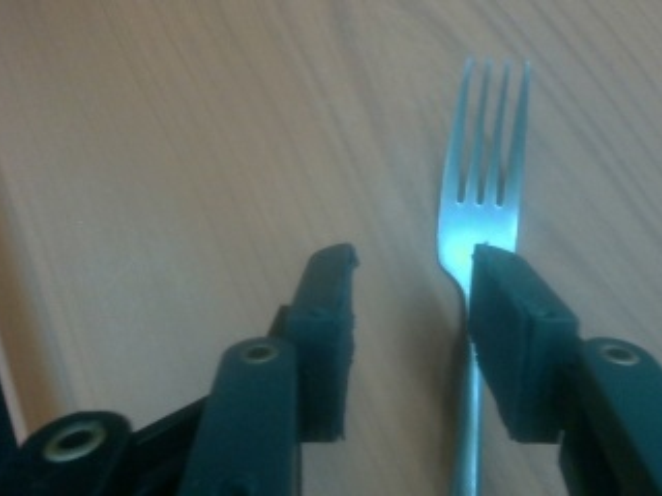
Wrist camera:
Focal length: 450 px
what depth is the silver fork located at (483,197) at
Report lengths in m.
0.136 m

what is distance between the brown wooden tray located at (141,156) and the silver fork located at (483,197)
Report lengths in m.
0.114 m

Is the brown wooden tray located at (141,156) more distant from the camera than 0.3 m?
Nope

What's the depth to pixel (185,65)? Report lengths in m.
0.163 m

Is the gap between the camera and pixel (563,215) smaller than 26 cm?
Yep

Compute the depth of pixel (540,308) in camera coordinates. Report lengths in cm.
7.1 cm

